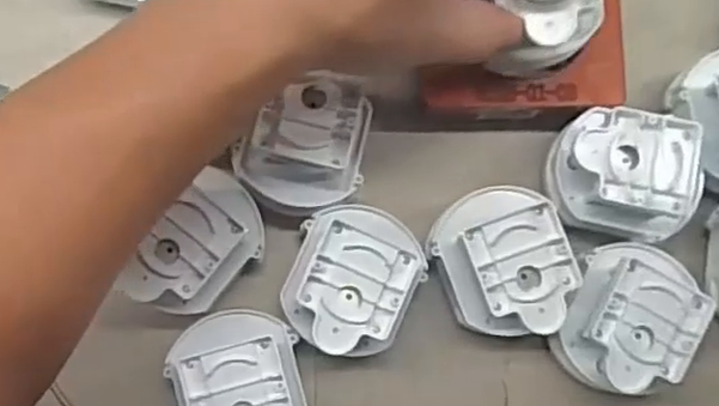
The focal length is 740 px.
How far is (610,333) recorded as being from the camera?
1.119 feet

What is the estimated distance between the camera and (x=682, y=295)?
345 millimetres

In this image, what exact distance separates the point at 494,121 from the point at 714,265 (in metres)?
0.131

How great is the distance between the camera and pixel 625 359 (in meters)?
0.338

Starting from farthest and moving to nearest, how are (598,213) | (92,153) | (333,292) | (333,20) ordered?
(598,213), (333,292), (333,20), (92,153)

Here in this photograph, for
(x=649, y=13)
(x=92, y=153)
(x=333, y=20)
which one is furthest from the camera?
(x=649, y=13)

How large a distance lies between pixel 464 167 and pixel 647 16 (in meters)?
0.129

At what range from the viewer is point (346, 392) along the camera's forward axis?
0.363 m

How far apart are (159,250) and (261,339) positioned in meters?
0.060

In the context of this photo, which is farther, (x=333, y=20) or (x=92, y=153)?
(x=333, y=20)

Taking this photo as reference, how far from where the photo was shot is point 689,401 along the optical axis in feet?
1.263

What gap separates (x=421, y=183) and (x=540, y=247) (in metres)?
0.101

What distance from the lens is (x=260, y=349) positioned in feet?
1.059

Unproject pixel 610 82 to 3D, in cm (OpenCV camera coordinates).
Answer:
(12.4, -6.0, 38.6)

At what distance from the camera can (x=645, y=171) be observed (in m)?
0.355

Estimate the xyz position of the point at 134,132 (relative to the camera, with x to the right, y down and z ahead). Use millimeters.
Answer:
(-70, -22, 227)

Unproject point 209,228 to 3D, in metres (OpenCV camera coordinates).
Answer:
(-0.067, 0.011, 0.326)

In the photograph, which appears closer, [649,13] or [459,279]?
[459,279]

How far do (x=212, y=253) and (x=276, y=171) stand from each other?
5.6 cm

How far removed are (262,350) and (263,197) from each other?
3.08 inches

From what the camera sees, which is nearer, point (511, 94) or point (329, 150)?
point (329, 150)

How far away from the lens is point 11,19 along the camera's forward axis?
0.384m

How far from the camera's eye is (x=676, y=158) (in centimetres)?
35.7
